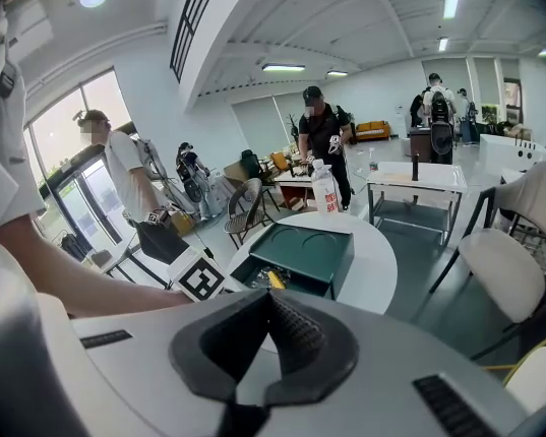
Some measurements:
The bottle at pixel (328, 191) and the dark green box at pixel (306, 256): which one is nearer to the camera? the dark green box
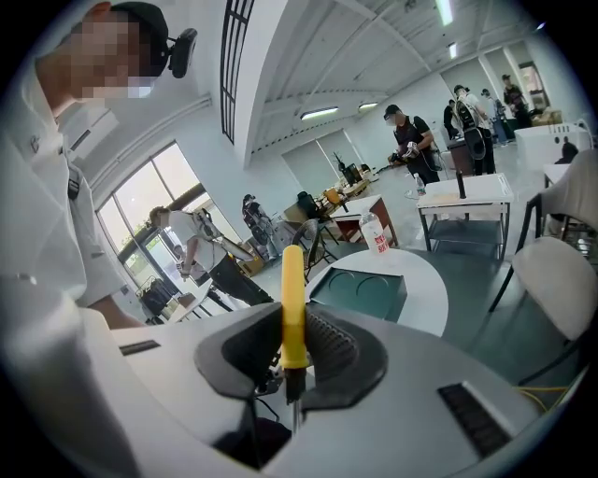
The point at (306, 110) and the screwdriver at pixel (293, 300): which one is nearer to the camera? the screwdriver at pixel (293, 300)
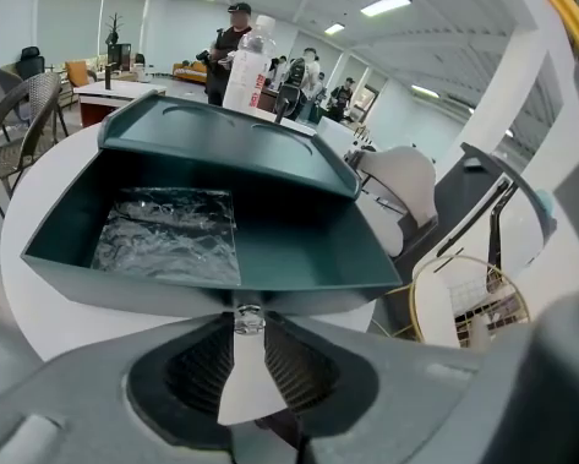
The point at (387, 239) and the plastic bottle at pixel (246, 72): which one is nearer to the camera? the plastic bottle at pixel (246, 72)
